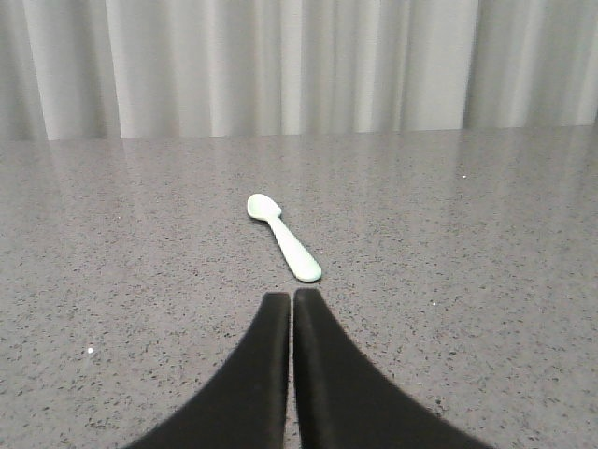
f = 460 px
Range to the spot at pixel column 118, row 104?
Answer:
72.6 centimetres.
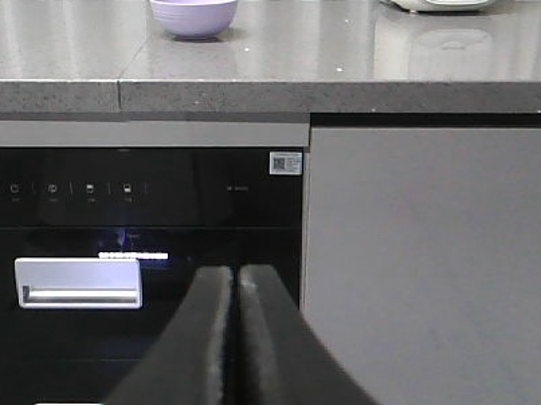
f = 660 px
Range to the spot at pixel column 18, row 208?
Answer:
83.4 centimetres.
